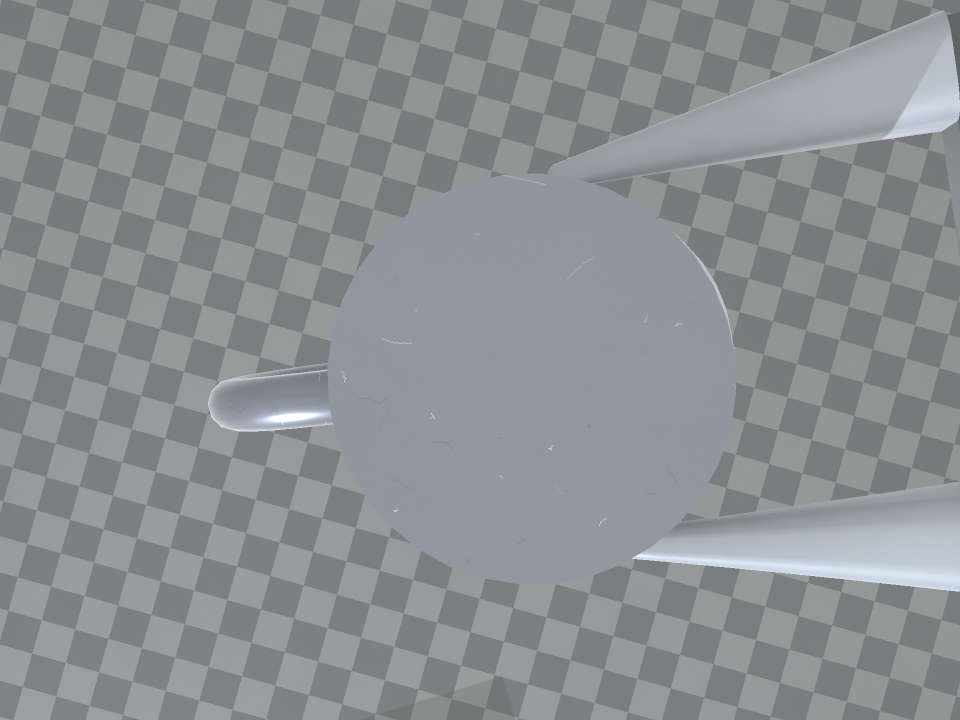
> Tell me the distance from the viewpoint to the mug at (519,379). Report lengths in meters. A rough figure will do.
0.25 m
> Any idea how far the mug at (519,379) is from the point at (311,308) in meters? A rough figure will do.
0.26 m
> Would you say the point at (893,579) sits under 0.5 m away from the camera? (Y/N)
Y
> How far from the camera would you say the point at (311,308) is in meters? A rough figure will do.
0.51 m
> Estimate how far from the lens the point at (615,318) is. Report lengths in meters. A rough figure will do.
0.25 m
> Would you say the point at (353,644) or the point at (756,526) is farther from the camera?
the point at (353,644)
